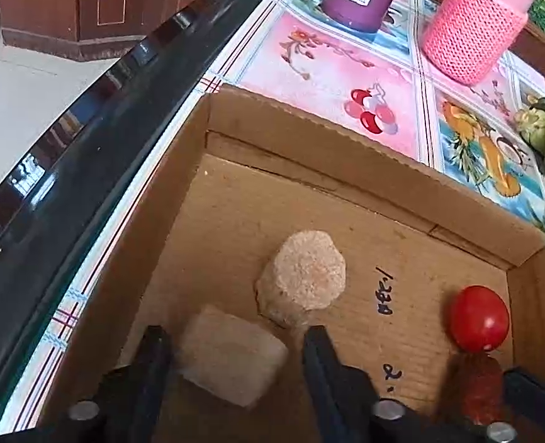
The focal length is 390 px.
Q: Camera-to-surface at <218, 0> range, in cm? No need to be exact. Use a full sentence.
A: From the look of it, the surface at <218, 0> is 28 centimetres from the camera.
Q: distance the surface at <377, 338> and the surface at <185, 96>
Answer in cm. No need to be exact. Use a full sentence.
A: The actual distance between the surface at <377, 338> and the surface at <185, 96> is close to 16 centimetres.
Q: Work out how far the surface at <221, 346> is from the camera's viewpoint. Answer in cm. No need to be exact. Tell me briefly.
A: The surface at <221, 346> is at a depth of 11 centimetres.
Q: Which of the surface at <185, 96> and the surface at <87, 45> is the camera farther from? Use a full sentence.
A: Looking at the surface at <185, 96> and the surface at <87, 45>, the one further back is the surface at <87, 45>.
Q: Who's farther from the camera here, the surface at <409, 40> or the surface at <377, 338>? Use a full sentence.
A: Of the surface at <409, 40> and the surface at <377, 338>, the one farther from the camera is the surface at <409, 40>.
